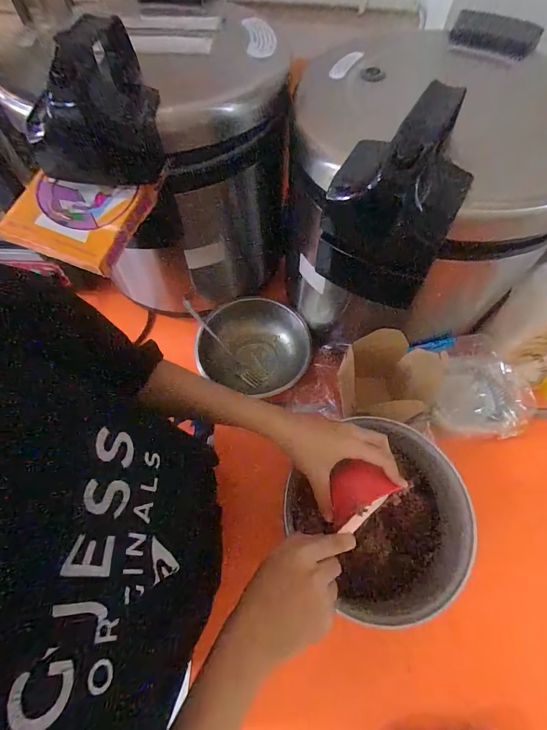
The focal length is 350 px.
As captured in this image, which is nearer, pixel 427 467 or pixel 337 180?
pixel 337 180

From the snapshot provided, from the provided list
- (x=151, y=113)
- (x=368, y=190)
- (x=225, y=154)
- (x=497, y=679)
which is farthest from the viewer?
(x=497, y=679)

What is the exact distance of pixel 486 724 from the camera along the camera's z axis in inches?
17.31

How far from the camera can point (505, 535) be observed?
56.8cm

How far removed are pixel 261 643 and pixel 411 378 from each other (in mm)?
392

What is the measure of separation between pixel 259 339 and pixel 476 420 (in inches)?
15.51

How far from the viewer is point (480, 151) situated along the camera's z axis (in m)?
0.571

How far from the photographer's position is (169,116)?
0.369 metres

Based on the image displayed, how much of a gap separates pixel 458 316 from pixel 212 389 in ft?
1.272

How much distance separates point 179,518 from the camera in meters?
0.412

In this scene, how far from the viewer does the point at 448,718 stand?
0.453 m

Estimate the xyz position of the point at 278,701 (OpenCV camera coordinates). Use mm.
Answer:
(6, 456, 469)

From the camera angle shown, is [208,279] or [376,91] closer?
[376,91]

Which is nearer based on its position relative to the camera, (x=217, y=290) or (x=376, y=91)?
(x=376, y=91)

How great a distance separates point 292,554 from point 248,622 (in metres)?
0.069

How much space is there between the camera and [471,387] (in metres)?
0.545

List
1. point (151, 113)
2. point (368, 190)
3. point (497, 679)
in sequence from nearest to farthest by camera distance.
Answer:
point (368, 190), point (151, 113), point (497, 679)

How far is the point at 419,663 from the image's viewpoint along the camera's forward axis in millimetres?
499

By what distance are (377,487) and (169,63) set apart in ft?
1.862

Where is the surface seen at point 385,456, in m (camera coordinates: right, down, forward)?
(0.122, 0.099, 0.375)

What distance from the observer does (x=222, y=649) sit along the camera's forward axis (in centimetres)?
30.3

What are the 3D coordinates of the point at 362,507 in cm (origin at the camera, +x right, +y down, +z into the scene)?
(9.2, 14.8, 36.0)

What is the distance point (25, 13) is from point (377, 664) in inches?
46.86
